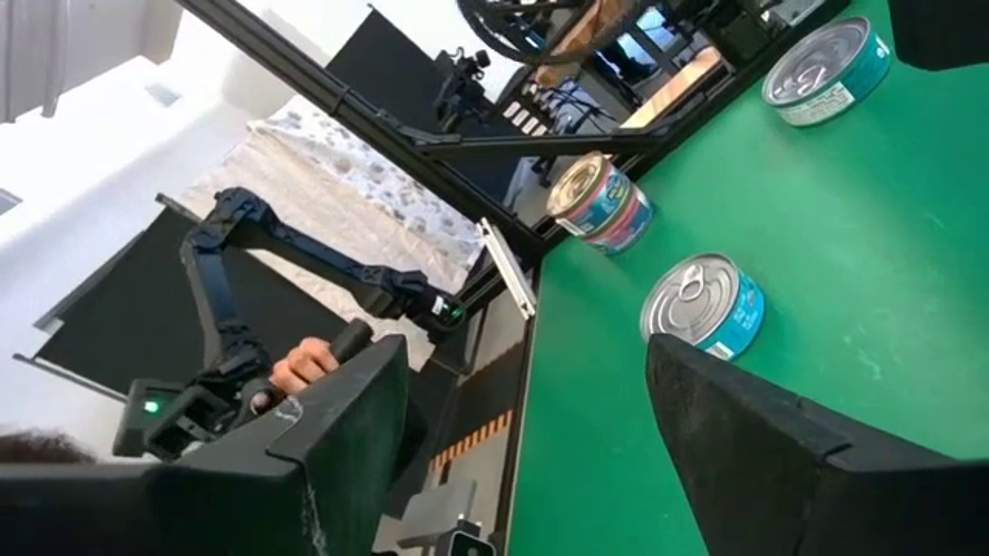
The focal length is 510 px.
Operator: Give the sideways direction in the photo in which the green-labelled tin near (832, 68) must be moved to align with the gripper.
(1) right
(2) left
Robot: (2)
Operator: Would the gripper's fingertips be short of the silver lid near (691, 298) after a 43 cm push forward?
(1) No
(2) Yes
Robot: (1)
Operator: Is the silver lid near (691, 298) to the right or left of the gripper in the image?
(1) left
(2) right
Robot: (2)
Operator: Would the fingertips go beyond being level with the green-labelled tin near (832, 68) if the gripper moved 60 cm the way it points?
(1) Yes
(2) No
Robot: (1)
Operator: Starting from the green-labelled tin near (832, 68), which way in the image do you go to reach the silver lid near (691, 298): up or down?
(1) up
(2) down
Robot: (2)
